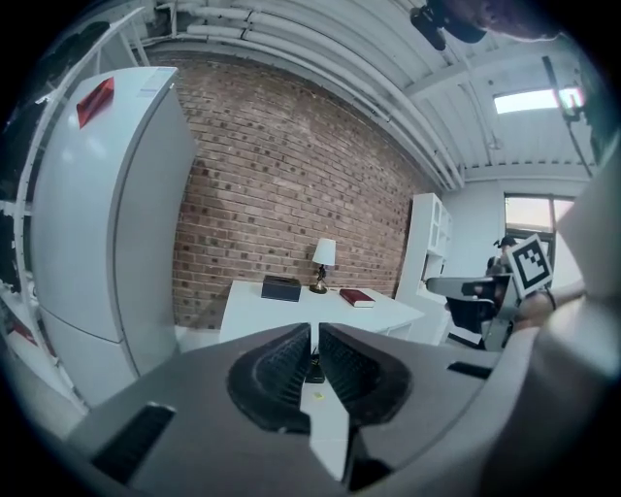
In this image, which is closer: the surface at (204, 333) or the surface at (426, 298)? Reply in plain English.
The surface at (204, 333) is in front.

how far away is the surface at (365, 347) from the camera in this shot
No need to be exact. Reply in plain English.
Around 62 millimeters.

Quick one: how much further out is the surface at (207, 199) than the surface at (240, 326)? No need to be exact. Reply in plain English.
The surface at (207, 199) is farther by 293 millimeters.

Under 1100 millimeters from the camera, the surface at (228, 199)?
yes

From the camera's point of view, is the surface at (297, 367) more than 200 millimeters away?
no

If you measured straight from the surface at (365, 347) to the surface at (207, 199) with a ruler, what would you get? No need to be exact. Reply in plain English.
About 1003 millimeters.

